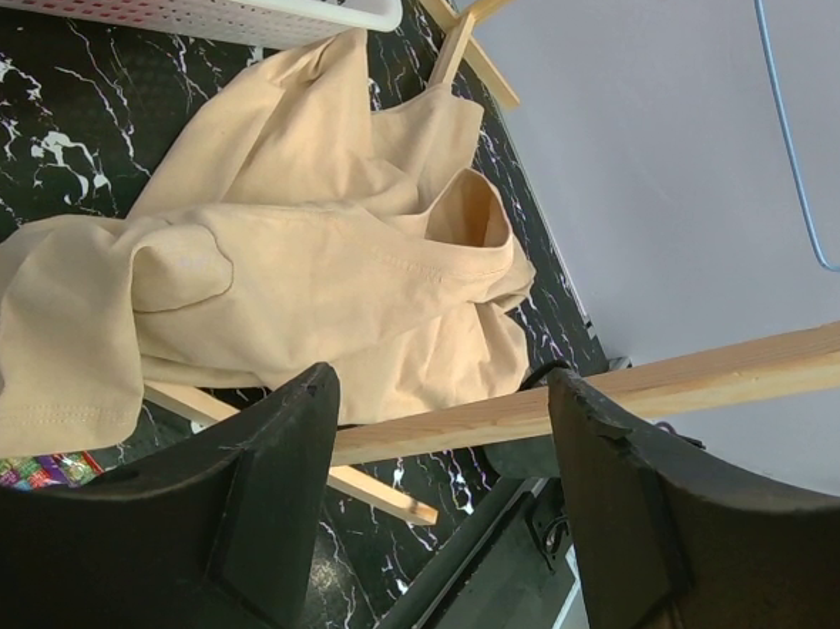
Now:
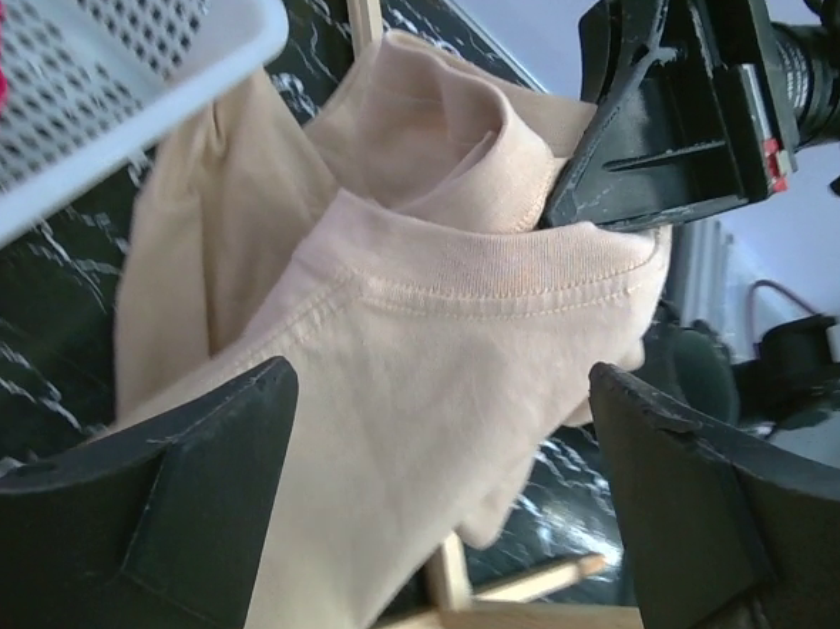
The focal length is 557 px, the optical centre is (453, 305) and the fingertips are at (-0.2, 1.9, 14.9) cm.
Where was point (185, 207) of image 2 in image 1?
[272, 89]
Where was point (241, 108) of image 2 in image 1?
[339, 58]
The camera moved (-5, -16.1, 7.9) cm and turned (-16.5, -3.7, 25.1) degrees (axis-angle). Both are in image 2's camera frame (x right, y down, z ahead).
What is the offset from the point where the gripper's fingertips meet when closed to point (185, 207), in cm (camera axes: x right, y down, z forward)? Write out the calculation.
Same point in image 1: (272, 89)
Lens distortion: small
With the camera's turn undone = (272, 89) rotated by (16.5, 3.7, -25.1) degrees = (167, 0)
Parallax in y = 0 − 207 = -207 px
Pixels from centre = 0 − 305 = -305 px
Depth = (focal length × move down − pixels from centre × move ahead) ÷ parallax = (557 × (-16.1) − (-305) × 7.9) ÷ (-207) = (-8967.7 − (-2409.5)) ÷ (-207) = -6558.2 ÷ (-207) = 31.7 cm
Right of the camera ≈ -15.4 cm
Down from the camera ≈ -5.7 cm
Offset = (right, down, depth) − fingertips = (-15.4, -5.7, 31.7) − (-0.2, 1.9, 14.9) = (-15.2, -7.6, 16.8) cm
Is that point where the fingertips would close? no
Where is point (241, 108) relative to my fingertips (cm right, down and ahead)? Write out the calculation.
Same point in image 1: (339, 58)
Lens distortion: small
With the camera's turn undone = (339, 58) rotated by (16.5, 3.7, -25.1) degrees = (212, -73)
Parallax in y = -73 − 108 = -181 px
Pixels from centre = -73 − 305 = -378 px
Depth = (focal length × move down − pixels from centre × move ahead) ÷ parallax = (557 × (-16.1) − (-378) × 7.9) ÷ (-181) = (-8967.7 − (-2986.2)) ÷ (-181) = -5981.5 ÷ (-181) = 33.0 cm
Right of the camera ≈ -12.7 cm
Down from the camera ≈ -11.8 cm
Offset = (right, down, depth) − fingertips = (-12.7, -11.8, 33.0) − (-0.2, 1.9, 14.9) = (-12.5, -13.7, 18.1) cm
Is that point where the fingertips would close? no
